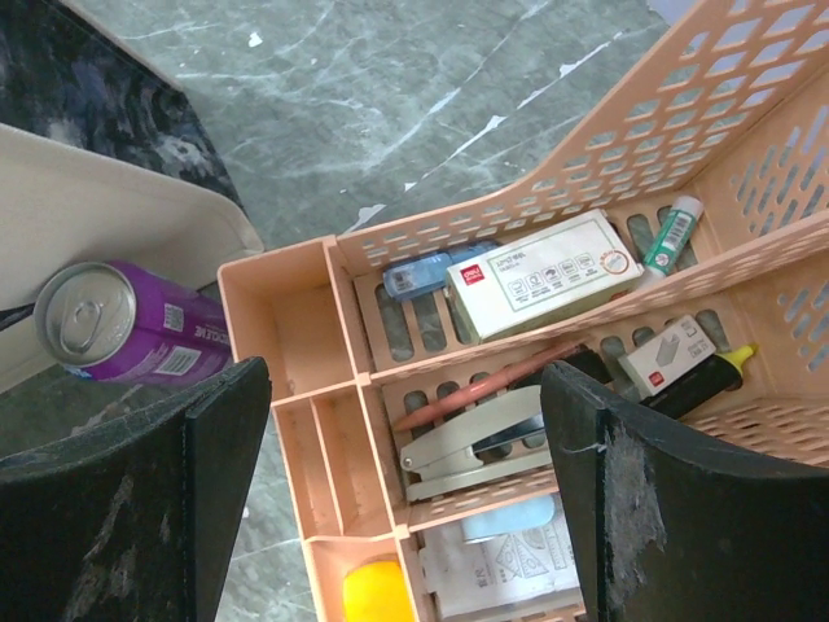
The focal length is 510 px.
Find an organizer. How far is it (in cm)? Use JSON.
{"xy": [715, 119], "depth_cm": 26.2}
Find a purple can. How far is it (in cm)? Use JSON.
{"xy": [113, 323], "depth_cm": 25.5}
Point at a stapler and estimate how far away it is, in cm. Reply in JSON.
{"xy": [444, 456], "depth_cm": 31.8}
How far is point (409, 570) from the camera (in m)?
0.262
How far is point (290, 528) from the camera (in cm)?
34.2
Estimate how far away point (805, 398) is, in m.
0.304
